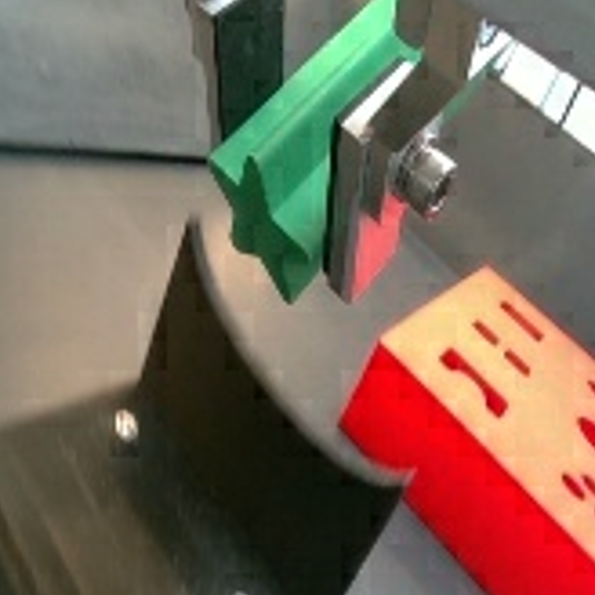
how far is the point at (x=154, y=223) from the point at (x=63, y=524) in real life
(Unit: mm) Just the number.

208

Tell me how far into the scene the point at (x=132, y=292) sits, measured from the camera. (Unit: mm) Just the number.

319

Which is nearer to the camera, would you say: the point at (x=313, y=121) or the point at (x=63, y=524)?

point at (x=313, y=121)

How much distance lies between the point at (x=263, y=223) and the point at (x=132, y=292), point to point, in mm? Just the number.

204

